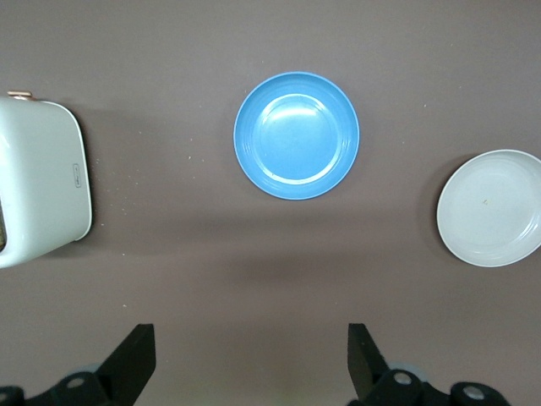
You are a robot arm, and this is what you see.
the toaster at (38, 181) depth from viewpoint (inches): 17
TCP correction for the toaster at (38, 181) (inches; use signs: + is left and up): 12, 3
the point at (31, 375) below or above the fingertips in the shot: below
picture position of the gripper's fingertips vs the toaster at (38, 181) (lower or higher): lower
